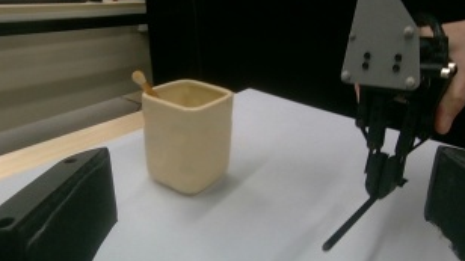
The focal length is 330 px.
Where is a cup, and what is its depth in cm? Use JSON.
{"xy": [187, 138], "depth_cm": 33.7}
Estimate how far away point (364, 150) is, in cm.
51.1
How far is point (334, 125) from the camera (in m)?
0.589
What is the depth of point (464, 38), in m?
0.279
